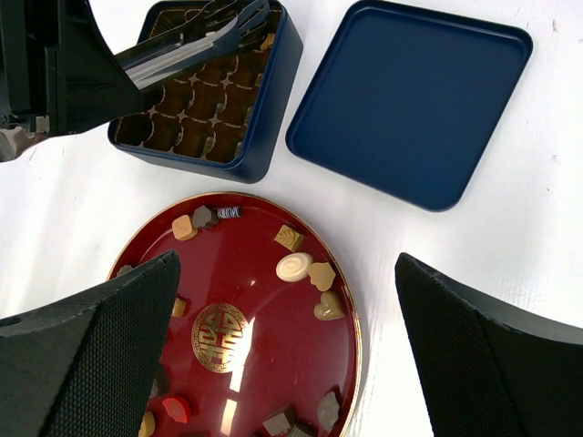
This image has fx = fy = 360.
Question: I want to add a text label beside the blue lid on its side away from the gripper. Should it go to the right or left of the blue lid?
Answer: Right

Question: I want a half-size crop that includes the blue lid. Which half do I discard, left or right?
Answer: Left

